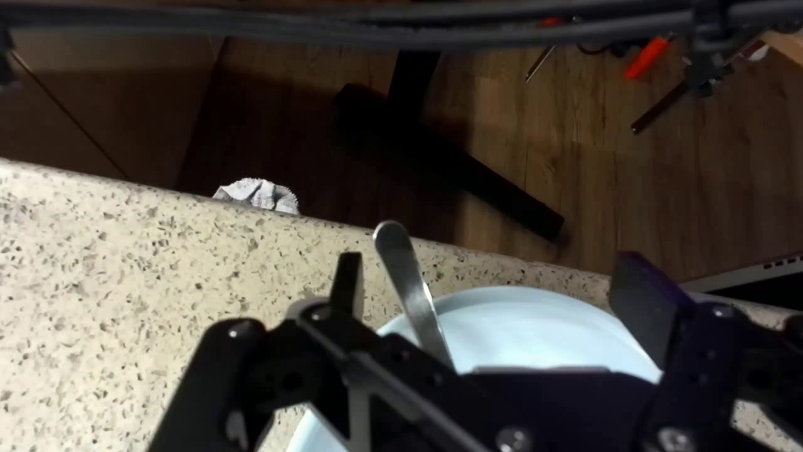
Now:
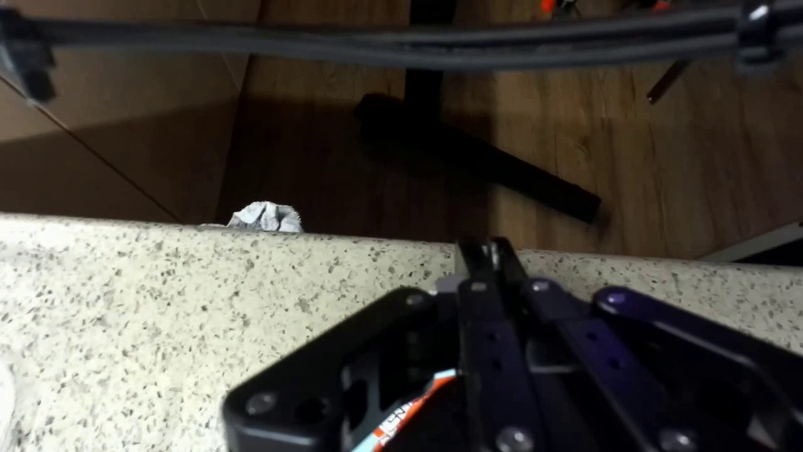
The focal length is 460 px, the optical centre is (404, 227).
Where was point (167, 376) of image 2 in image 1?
[150, 357]
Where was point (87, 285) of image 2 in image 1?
[64, 246]
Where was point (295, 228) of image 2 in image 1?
[293, 211]
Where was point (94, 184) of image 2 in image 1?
[51, 136]
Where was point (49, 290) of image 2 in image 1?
[17, 246]
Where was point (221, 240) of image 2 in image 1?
[223, 214]
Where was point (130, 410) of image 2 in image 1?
[104, 392]
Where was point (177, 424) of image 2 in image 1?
[157, 412]
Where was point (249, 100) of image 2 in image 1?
[224, 71]
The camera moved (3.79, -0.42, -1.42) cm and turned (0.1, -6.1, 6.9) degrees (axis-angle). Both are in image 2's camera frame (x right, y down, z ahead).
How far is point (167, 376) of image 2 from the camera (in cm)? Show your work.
In image 1: (150, 357)
Lens distortion: small
With the camera's turn undone = (150, 357) rotated by (-0.1, 6.1, -6.9) degrees = (227, 377)
Disparity in x = 227 - 167 = 60 px
Pixels from centre = 227 - 404 = -177 px
Depth = (focal length * move right - pixels from centre * move ahead) / disparity = (460 * 3.79 - (-177) * (-1.42)) / 60 = (1743.4 - 251.34) / 60 = 1492.06 / 60 = 24.9 cm
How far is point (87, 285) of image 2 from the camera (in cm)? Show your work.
In image 1: (64, 246)
Lens distortion: small
With the camera's turn undone = (64, 246) rotated by (-0.1, 6.1, -6.9) degrees = (139, 281)
Disparity in x = 139 - 87 = 52 px
Pixels from centre = 139 - 404 = -265 px
Depth = (focal length * move right - pixels from centre * move ahead) / disparity = (460 * 3.79 - (-265) * (-1.42)) / 52 = (1743.4 - 376.3) / 52 = 1367.1 / 52 = 26.3 cm
